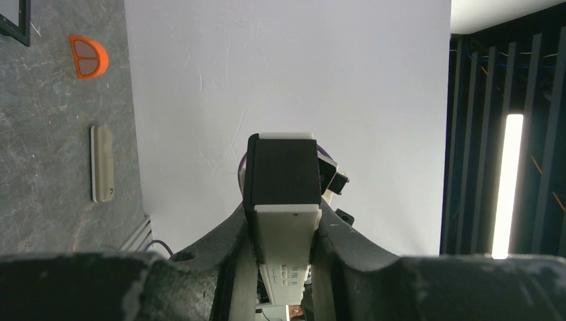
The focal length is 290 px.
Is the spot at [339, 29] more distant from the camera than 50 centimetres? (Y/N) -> Y
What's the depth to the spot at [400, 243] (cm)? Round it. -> About 96 centimetres from the camera.
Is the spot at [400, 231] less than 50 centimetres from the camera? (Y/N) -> N
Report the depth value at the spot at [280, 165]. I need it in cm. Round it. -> 9 centimetres.
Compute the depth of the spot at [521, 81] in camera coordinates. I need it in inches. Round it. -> About 79 inches from the camera.
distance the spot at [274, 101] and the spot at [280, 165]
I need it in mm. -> It comes to 754 millimetres.
